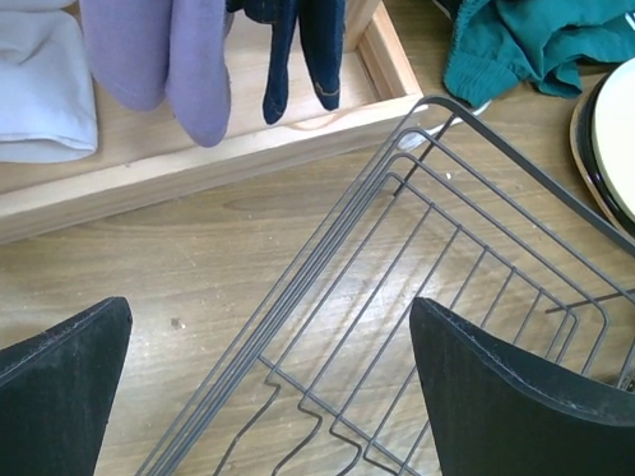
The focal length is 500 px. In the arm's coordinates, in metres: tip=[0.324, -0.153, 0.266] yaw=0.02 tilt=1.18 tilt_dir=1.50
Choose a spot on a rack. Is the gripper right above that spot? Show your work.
Rack: pixel (147, 163)
Where the gripper would land: (215, 366)
Offset right in the picture ≈ -0.056 m
Offset up in the picture ≈ 0.137 m
Picture right, in the arm's axes = (cos(yaw), sin(yaw)) = (cos(0.02), sin(0.02)) = (1.000, 0.020)
Picture up, in the arm's axes = (-sin(yaw), cos(yaw)) = (-0.020, 1.000)
Move = offset right * picture right + offset up * picture up = -0.056 * (1.000, 0.020) + 0.137 * (-0.020, 1.000) = (-0.059, 0.136) m
Target = tip + move = (0.324, -0.153) + (-0.059, 0.136) = (0.265, -0.017) m
Distance to move = sqrt((-0.059)^2 + 0.136^2) = 0.148 m
Lined up (within 0.02 m)? 0.148 >= 0.02, so no
